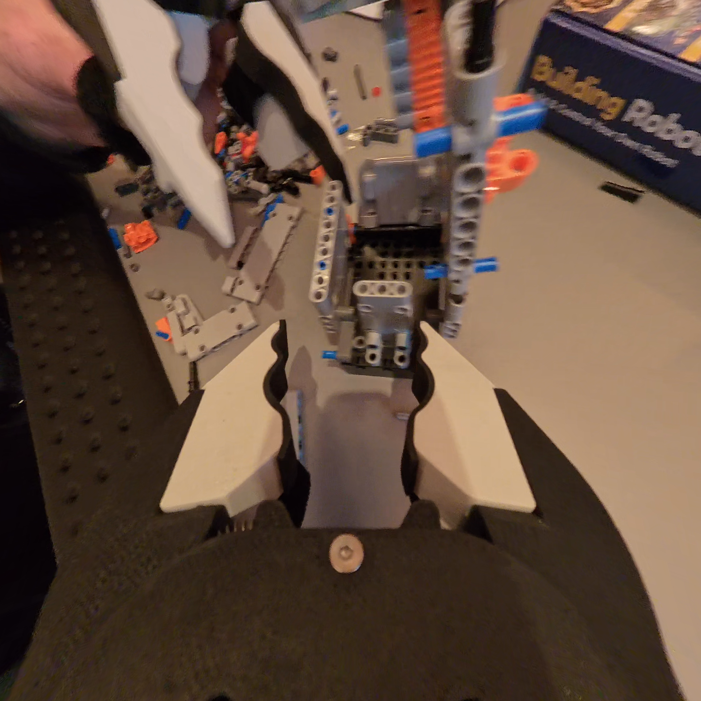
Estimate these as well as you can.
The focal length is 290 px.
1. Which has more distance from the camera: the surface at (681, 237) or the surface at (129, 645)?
The surface at (681, 237), I'd say.
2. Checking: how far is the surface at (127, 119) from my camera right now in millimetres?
Maybe 120 millimeters.
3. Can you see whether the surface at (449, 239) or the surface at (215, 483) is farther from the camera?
The surface at (449, 239) lies farther out.
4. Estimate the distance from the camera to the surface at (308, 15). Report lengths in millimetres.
Approximately 93 millimeters.
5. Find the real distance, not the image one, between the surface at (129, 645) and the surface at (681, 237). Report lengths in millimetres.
Approximately 299 millimeters.
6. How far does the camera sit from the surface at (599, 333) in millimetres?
It's about 177 millimeters away.
